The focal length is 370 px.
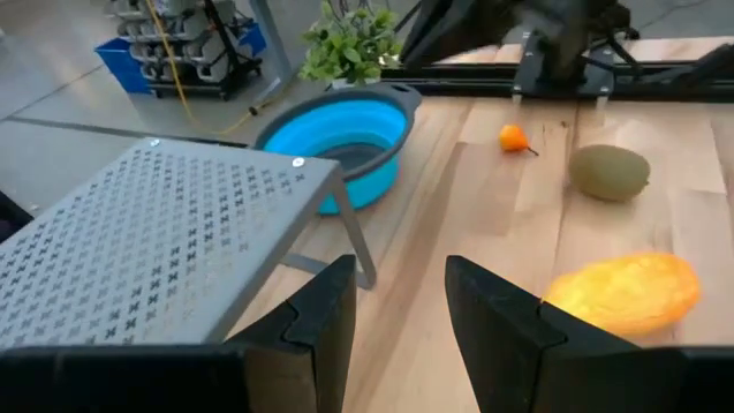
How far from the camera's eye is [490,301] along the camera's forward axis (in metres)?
0.075

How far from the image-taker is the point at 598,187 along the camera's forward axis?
37.4 centimetres

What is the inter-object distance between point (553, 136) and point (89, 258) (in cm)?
49.9

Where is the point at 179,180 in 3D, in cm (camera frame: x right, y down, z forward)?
(-15.1, -2.1, 30.1)

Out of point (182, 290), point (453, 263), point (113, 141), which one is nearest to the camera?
point (453, 263)

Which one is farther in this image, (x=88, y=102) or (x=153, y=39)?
(x=88, y=102)

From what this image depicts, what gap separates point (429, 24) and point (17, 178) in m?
3.584

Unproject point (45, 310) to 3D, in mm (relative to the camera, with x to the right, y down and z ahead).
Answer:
(-197, 64, 228)

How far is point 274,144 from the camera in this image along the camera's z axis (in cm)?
48.5

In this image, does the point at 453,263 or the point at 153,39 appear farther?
the point at 153,39

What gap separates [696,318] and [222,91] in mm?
3135

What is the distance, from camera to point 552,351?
2.21 inches

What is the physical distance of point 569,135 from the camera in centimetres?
47.0

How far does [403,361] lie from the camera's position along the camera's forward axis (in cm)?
31.4

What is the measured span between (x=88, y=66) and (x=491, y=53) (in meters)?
4.891

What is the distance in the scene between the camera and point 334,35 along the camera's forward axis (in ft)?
1.690

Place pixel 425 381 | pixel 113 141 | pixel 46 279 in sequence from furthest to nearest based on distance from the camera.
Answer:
pixel 113 141 > pixel 425 381 > pixel 46 279

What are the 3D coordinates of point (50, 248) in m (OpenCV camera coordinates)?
(-0.234, 0.031, 0.274)

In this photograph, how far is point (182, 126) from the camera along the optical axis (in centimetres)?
279.1

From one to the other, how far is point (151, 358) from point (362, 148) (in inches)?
19.55

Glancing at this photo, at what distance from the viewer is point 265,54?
3325mm

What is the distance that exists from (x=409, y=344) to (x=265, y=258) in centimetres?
16.8

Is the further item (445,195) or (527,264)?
(445,195)
